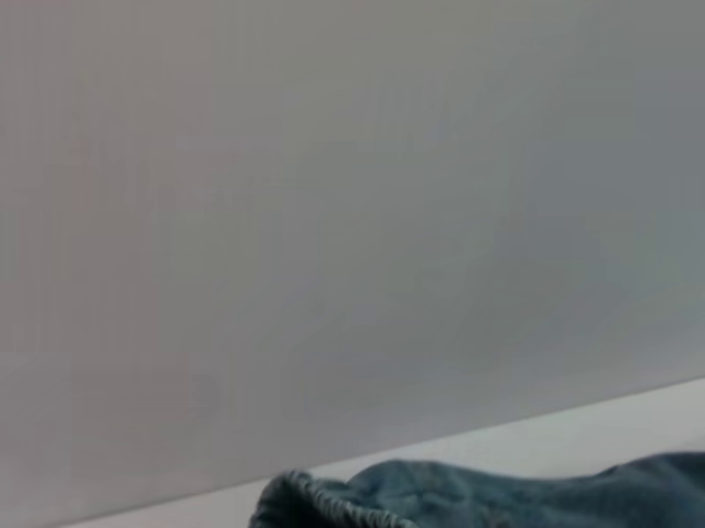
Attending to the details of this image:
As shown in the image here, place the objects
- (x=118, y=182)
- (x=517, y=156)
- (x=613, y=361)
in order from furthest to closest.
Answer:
(x=613, y=361), (x=517, y=156), (x=118, y=182)

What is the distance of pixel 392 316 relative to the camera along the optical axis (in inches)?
14.32

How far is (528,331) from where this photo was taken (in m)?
0.420

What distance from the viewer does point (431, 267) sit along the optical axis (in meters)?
0.358

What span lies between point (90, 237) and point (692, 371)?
46.7 cm

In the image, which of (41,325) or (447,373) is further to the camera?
(447,373)

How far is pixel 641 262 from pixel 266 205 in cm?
26.4

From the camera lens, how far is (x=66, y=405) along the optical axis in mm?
305

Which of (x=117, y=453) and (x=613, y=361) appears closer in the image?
(x=117, y=453)

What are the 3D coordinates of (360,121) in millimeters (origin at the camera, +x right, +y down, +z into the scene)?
(7, -65, 298)

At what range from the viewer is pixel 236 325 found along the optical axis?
0.322 m

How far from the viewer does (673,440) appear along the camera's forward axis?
47.2 centimetres

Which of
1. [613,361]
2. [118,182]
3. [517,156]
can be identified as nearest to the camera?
[118,182]

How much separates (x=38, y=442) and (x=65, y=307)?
2.87 inches

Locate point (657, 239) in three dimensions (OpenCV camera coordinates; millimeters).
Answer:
(197, -18, 428)

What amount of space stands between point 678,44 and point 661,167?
0.240 feet

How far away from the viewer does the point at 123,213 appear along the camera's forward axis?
27.3 cm

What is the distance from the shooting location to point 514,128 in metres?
0.334

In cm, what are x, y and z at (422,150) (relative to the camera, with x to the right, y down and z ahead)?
(3.7, -5.6, 31.8)

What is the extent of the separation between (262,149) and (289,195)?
0.026 meters

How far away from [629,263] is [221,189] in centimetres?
27.4

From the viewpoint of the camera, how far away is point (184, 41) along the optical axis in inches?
9.90
